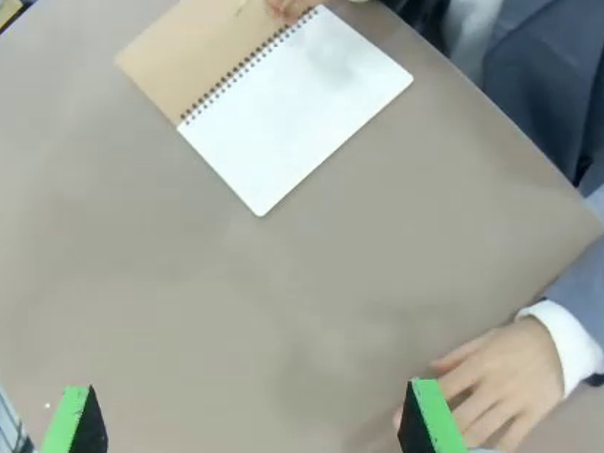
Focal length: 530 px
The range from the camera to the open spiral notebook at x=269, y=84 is 543mm.
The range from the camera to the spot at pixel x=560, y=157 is 543mm.
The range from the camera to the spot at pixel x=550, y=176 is 474mm.
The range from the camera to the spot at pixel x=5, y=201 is 571mm.
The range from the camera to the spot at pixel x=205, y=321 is 491mm.
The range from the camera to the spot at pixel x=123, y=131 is 563mm.
